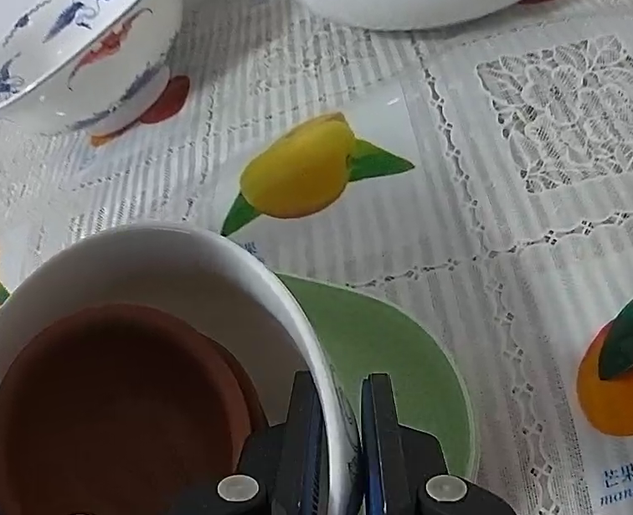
**depth from camera for the surface at (498, 244)
Use cm. Just the number.**
18.5

**From where the camera is, is the surface at (241, 505) the more distant one compared to the surface at (290, 317)?**
No

**What's the as-the-crow-flies distance from the surface at (536, 182) to the surface at (512, 316)? Use cm. Just the number.**
5.9

**Find the real distance, not the image one, between the surface at (359, 223) and the surface at (357, 108). Use cm. Just the number.**
6.6

**From this vantage point, how far off is the surface at (512, 316)? Use cm. Just the number.**
16.9

**What's the camera-distance offset of the surface at (357, 108) beyond the surface at (536, 182)? Use cm. Just the number.**
5.1

